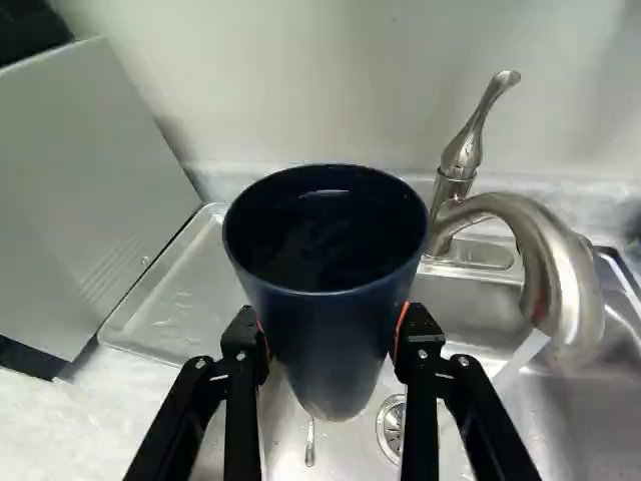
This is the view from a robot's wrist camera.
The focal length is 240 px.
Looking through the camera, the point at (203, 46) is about 35.8 cm away.
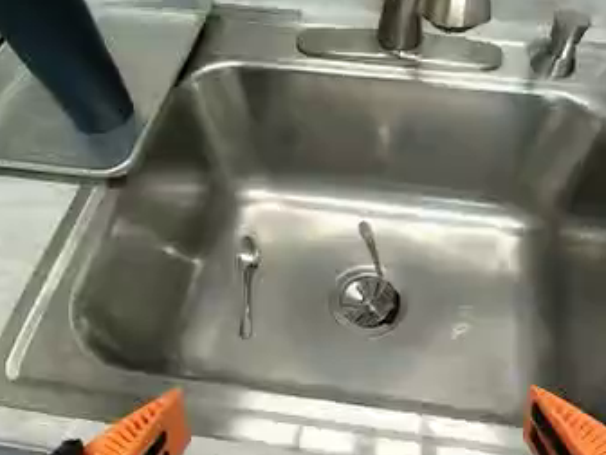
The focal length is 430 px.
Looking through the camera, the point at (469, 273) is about 62.5 cm away.
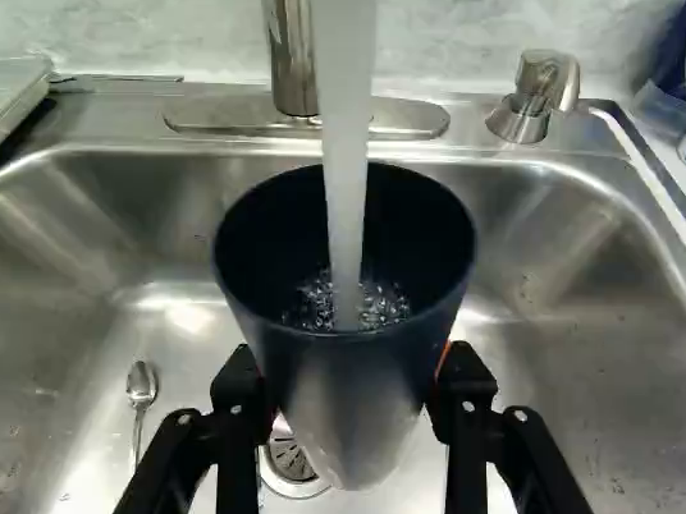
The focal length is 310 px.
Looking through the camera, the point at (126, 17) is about 30.6 cm away.
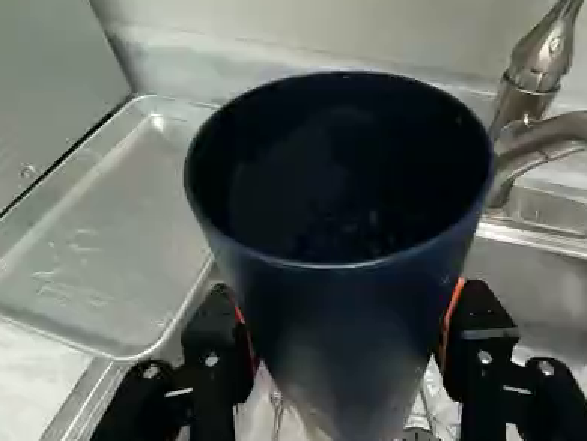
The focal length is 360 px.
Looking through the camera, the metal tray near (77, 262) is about 40.0 cm away.
